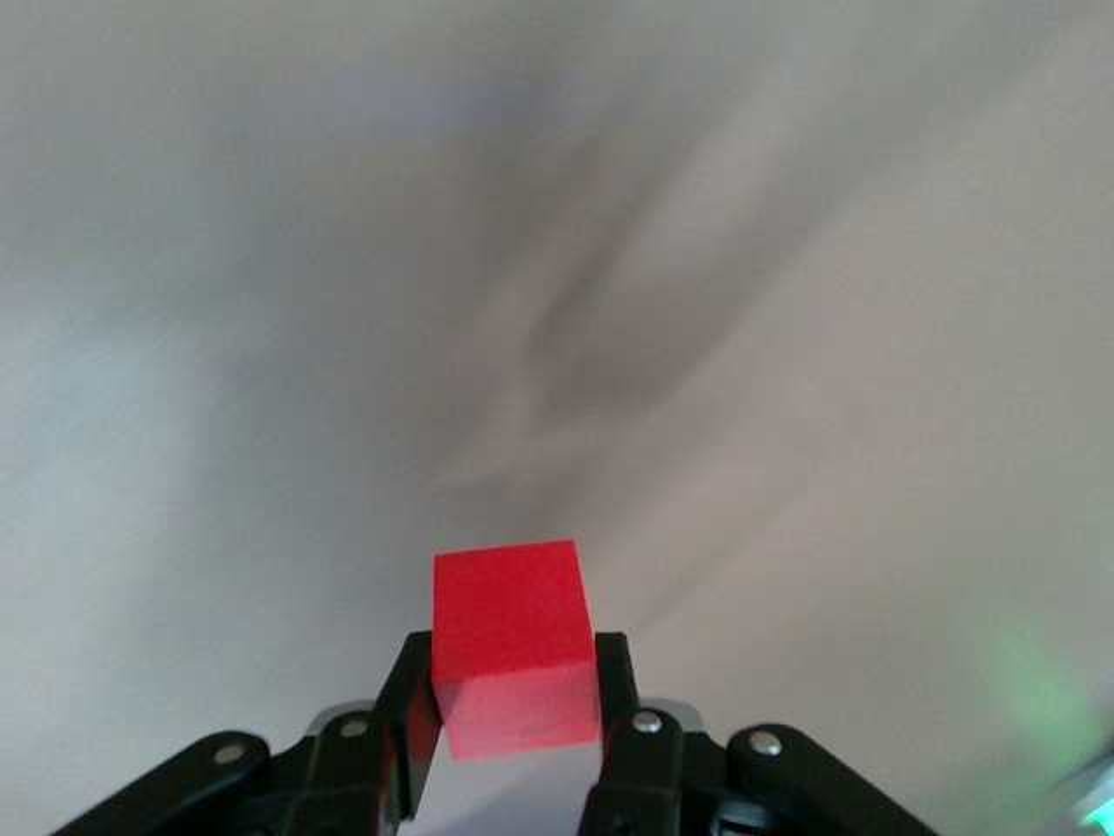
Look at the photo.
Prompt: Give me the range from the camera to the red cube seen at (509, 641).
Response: Around 14.7 centimeters

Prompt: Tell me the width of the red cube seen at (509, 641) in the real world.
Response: Around 3.5 centimeters

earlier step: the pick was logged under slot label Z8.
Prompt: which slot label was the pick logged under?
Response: slot label Z8

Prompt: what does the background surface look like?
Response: it's a plain, pale grey surface with blurry shadows across it.

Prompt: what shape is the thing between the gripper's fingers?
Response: it's shaped like a cube.

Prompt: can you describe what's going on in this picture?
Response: a black two-fingered gripper is holding a red block between its jaws. behind it is a plain greyish surface with soft shadows and reflections. there's also a green glow toward the lower right.

